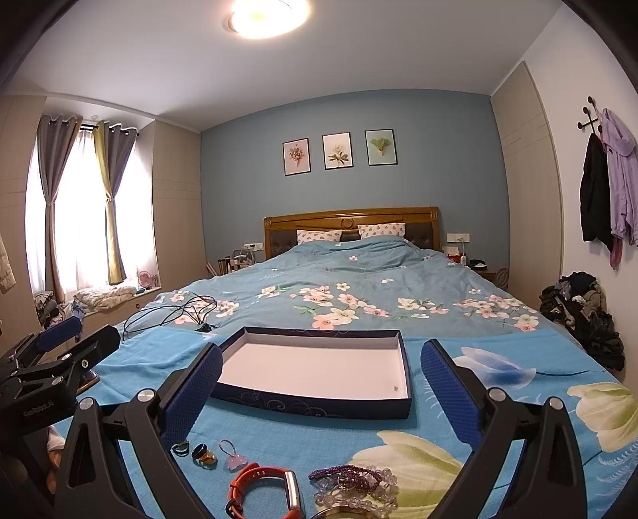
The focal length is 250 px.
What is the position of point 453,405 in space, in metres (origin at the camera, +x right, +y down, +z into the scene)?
(0.050, 0.048, 0.072)

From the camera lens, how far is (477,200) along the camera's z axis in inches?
79.88

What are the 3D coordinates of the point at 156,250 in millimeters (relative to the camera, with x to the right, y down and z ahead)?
(-1719, -269, 2143)

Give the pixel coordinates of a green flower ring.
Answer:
(180,448)

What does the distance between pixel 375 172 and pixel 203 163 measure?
2.162 m

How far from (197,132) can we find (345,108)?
193.5 centimetres

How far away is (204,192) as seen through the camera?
2771 millimetres

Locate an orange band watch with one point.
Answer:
(262, 491)

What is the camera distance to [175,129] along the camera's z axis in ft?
7.096

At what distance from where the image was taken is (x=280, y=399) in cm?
25.8

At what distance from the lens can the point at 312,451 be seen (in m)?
0.201

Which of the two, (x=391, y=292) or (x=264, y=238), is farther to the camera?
(x=264, y=238)

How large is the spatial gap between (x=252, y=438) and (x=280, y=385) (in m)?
0.104

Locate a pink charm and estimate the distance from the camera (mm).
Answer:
(233,455), 189 mm

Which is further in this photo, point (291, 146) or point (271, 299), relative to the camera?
point (291, 146)

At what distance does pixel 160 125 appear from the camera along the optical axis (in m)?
1.928

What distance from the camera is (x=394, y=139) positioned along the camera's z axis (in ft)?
6.958

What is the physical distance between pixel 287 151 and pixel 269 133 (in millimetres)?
353

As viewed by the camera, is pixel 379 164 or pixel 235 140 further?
pixel 235 140

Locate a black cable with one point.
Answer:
[175,313]

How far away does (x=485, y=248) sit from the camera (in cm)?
210.6
